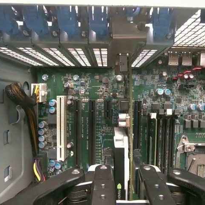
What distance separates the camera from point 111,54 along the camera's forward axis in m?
0.146

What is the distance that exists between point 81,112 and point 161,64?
0.127 meters

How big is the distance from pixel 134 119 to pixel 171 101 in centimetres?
5.7

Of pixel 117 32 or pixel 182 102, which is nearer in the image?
pixel 117 32

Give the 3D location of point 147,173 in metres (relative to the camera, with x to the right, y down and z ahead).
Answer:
(0.027, 0.043, 0.099)

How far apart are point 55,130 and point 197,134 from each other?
20.0 centimetres

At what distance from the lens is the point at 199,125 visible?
0.225 m

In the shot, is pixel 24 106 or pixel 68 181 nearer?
pixel 68 181

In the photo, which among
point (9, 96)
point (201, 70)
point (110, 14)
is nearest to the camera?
point (110, 14)

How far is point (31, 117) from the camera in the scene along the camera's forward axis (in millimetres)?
217

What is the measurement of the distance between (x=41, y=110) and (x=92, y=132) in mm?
76

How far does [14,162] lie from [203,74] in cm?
26.3

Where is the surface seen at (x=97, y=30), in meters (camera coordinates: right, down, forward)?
(-0.003, -0.048, 0.113)

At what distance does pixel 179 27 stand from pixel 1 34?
0.138 m

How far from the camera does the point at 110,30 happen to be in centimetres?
12.0

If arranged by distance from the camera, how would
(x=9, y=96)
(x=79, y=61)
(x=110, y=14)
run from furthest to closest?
(x=79, y=61) > (x=9, y=96) > (x=110, y=14)

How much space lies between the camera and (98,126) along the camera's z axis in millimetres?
232

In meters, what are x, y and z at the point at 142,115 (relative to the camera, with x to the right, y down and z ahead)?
(0.055, 0.017, 0.230)

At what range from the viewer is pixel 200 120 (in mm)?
224

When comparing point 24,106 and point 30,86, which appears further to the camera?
point 30,86

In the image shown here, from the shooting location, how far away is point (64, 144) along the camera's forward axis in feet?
0.741

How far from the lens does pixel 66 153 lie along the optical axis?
0.231m

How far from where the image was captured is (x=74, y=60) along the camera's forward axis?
0.181 metres
